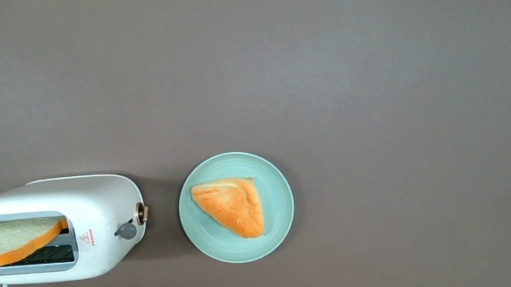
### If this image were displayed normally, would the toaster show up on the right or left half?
Left

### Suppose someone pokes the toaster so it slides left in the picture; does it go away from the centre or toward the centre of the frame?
Away from the centre

